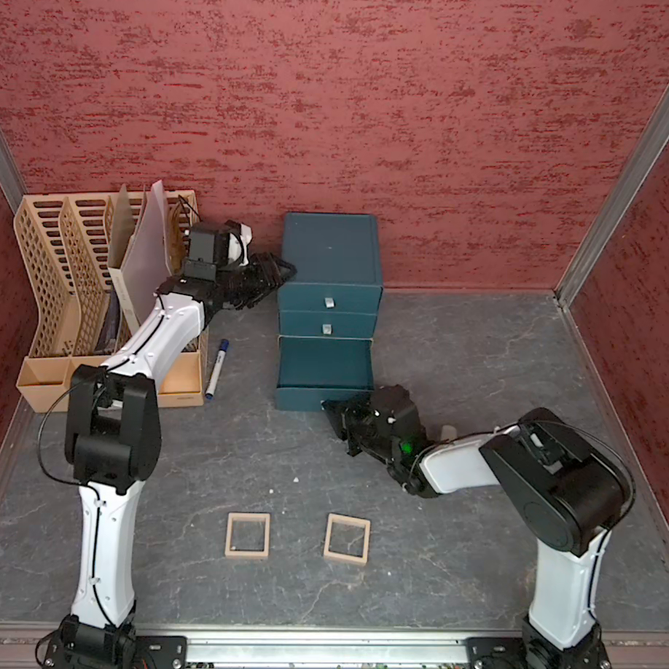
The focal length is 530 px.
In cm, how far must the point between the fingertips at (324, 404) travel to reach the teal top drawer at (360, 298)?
20.7
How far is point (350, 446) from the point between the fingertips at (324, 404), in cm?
10.5
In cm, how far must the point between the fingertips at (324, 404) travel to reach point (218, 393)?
21.8
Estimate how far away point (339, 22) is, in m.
0.82
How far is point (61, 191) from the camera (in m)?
1.04
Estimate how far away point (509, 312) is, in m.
1.20
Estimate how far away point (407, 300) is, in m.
1.23
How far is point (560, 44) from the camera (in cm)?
84.8
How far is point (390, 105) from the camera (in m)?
0.93
